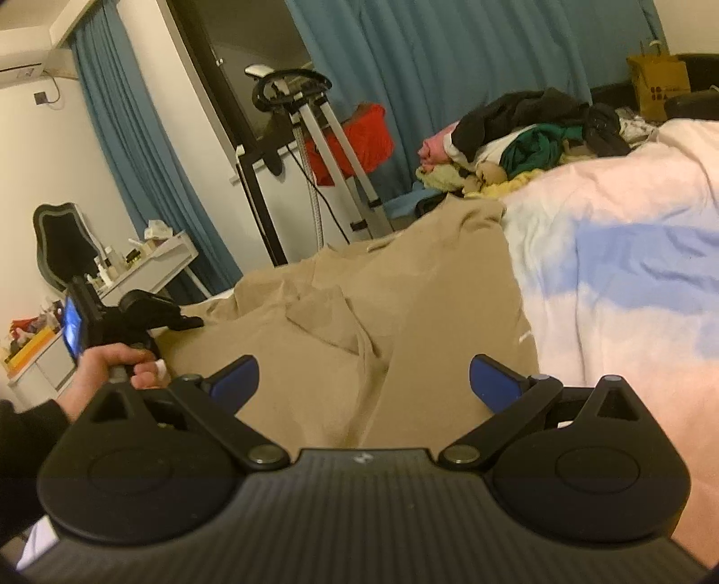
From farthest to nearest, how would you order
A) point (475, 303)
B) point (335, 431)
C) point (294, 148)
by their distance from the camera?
point (294, 148)
point (475, 303)
point (335, 431)

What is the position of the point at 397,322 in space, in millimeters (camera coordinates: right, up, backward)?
(30, -37, -302)

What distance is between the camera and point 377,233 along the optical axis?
1.065 metres

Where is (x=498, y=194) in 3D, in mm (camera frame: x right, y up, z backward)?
(389, 254, -902)

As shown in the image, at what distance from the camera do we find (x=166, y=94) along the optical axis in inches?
55.09

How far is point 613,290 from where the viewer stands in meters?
0.218

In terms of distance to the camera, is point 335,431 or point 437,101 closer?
point 335,431

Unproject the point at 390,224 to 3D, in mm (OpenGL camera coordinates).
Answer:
(88, 201, -1172)

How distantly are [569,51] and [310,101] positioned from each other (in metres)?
1.112

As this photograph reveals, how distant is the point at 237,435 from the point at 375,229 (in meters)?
1.015

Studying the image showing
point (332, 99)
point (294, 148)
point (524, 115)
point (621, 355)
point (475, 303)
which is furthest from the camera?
point (294, 148)

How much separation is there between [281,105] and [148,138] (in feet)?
3.972

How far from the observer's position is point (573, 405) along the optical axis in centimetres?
7.7

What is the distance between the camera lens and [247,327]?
1.296 ft

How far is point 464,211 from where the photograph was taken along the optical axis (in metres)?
0.381

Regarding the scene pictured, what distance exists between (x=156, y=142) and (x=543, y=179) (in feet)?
6.066

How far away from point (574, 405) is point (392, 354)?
20.2 centimetres

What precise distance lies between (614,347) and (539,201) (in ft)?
0.805

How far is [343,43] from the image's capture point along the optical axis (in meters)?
1.136

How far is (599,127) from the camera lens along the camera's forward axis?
0.767 m

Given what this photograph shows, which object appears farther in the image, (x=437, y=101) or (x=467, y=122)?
(x=437, y=101)

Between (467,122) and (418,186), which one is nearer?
(467,122)

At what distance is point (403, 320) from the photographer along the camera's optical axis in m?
0.302
